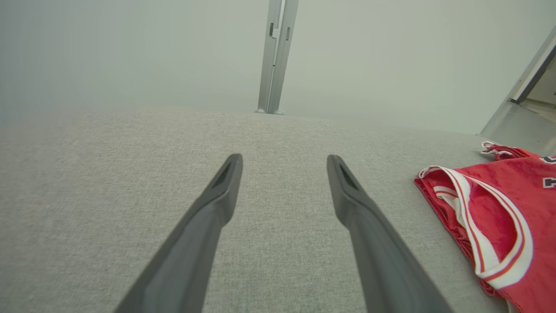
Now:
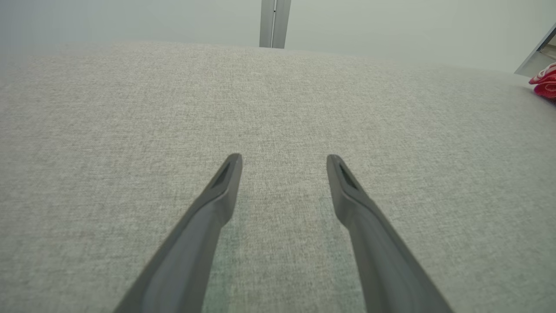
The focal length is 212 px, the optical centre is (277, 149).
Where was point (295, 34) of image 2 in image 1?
[288, 95]
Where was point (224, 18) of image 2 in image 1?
[231, 81]
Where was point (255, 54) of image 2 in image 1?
[252, 121]
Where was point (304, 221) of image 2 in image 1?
[270, 242]
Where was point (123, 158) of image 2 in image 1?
[160, 199]
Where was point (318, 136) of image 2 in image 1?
[287, 188]
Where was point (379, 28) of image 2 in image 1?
[358, 92]
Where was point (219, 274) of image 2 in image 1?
[216, 269]
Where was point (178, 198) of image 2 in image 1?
hidden
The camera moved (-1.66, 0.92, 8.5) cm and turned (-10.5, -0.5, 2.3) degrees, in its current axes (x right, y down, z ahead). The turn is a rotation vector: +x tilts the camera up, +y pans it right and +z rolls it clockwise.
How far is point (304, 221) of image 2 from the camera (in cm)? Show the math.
In image 1: (270, 242)
Lens distortion: small
Without the rotation = (270, 242) rotated by (10.5, 0.5, -2.3) degrees = (275, 199)
Shift in x = 275 - 304 = -29 px
Pixels from centre = 275 - 277 = -2 px
Depth = (focal length * move right - pixels from centre * move ahead) / shift = (212 * (-1.66) - (-2) * 8.5) / (-29) = (-351.92 - (-17)) / (-29) = -334.92 / (-29) = 11.5 cm
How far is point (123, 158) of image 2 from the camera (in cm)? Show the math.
In image 1: (160, 199)
Lens distortion: small
Without the rotation = (160, 199) rotated by (10.5, 0.5, -2.3) degrees = (167, 164)
Shift in x = 167 - 123 = 44 px
Pixels from centre = 167 - 277 = -110 px
Depth = (focal length * move right - pixels from centre * move ahead) / shift = (212 * (-1.66) - (-110) * 8.5) / 44 = (-351.92 - (-935)) / 44 = 583.08 / 44 = 13.3 cm
